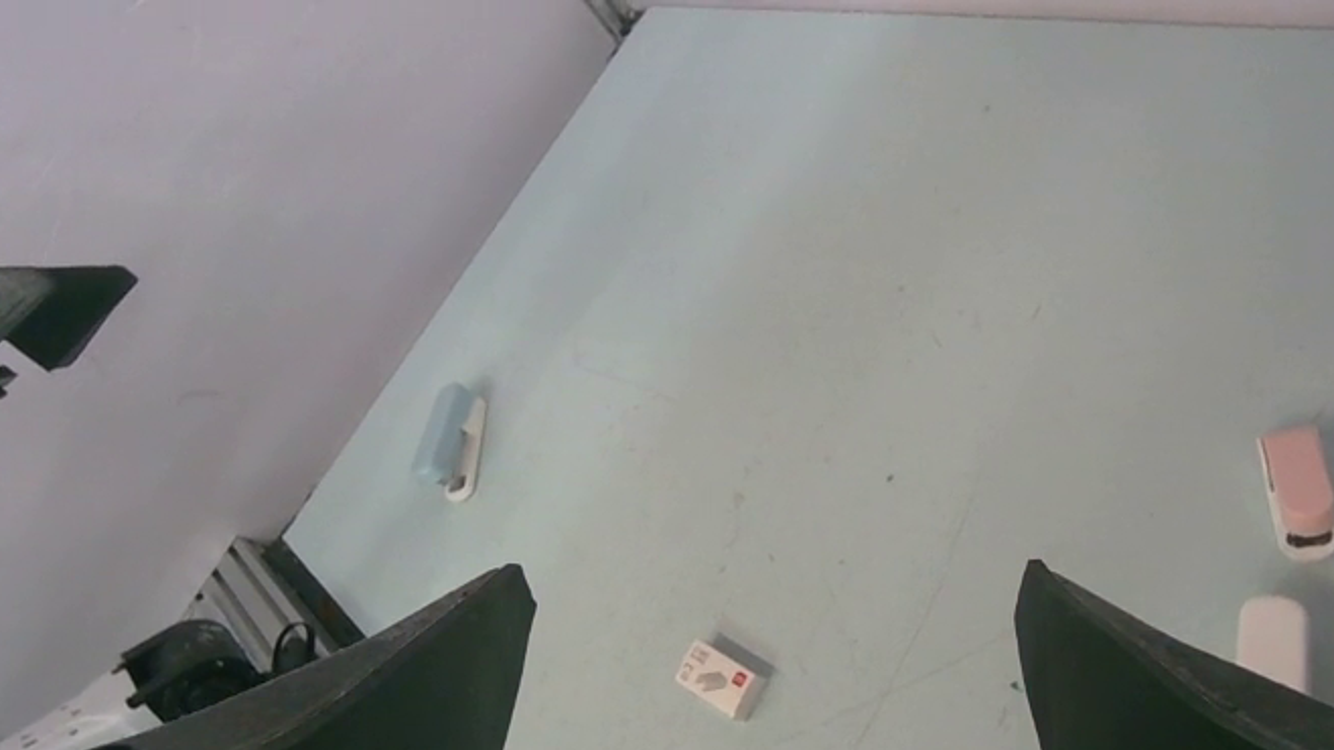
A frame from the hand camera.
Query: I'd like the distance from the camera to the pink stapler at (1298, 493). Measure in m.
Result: ~0.403 m
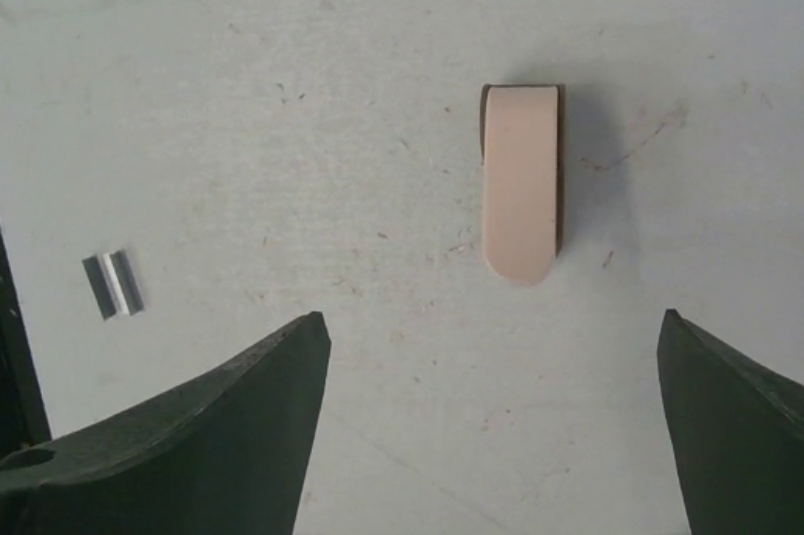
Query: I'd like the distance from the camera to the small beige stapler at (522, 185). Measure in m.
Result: ~0.203 m
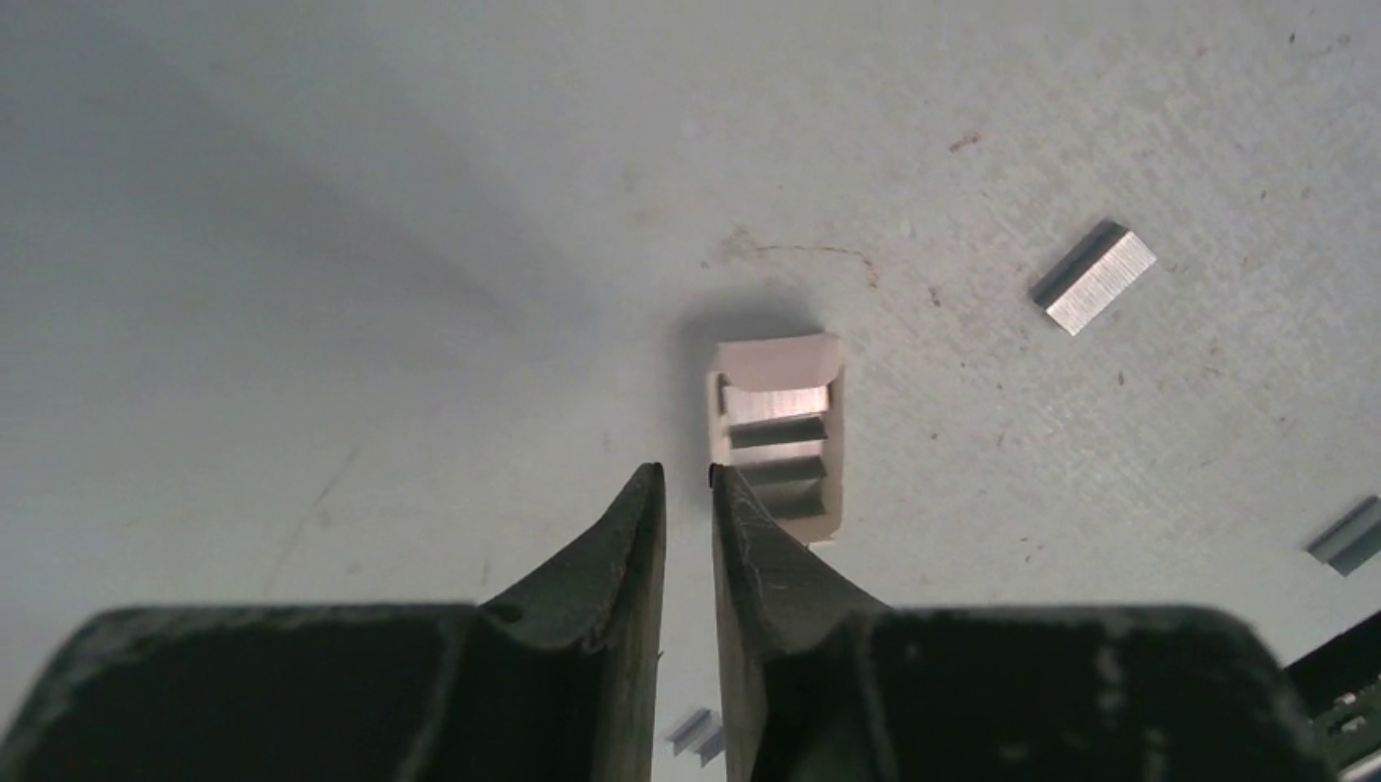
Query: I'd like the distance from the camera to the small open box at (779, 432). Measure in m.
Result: ~0.188 m
